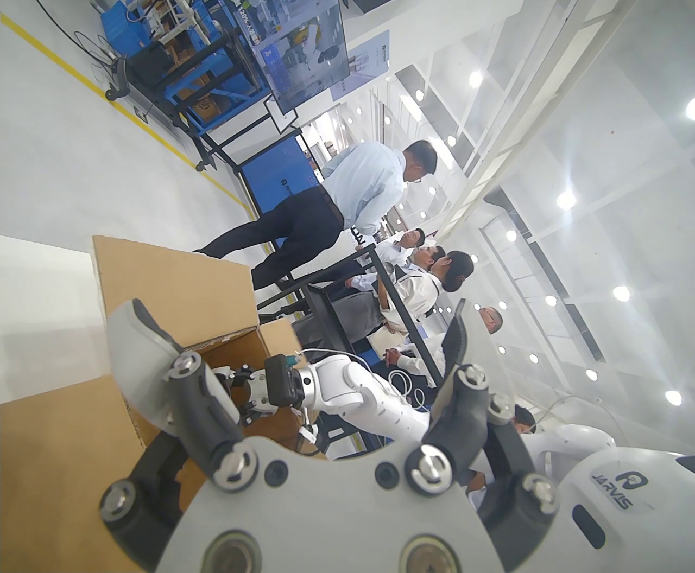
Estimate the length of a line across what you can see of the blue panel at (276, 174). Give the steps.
Physical size ≈ 87.9 cm
Edges: (250, 189), (306, 158)
Apparent size = √((306 - 250)² + (189 - 158)²) = 64 px
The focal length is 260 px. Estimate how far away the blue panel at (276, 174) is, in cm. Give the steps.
Depth = focal length · physical size / apparent size = 260 · 87.9 / 64 = 357.1 cm
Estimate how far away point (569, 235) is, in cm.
440.5
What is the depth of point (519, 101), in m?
3.829
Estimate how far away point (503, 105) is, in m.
4.077
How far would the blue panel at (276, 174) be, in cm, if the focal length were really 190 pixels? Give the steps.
Depth = focal length · physical size / apparent size = 190 · 87.9 / 64 = 261.0 cm
